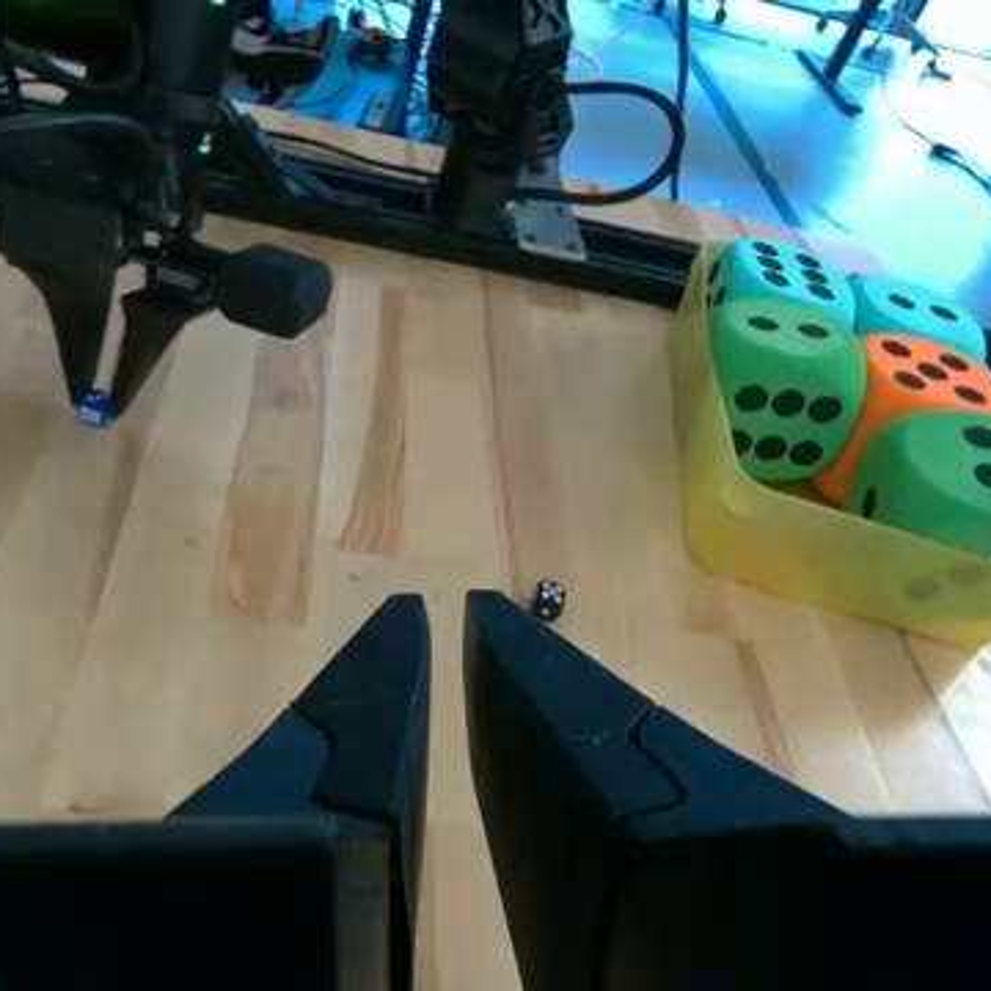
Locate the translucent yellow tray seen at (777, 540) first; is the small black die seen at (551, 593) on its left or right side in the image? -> Left
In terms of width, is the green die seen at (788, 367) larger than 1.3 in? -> Yes
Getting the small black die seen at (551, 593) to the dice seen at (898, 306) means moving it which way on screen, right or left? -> Right
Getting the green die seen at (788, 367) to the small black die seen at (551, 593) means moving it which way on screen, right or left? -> Left
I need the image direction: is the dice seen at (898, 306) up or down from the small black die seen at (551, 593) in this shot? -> Up
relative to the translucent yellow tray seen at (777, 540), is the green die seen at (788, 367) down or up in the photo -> Up
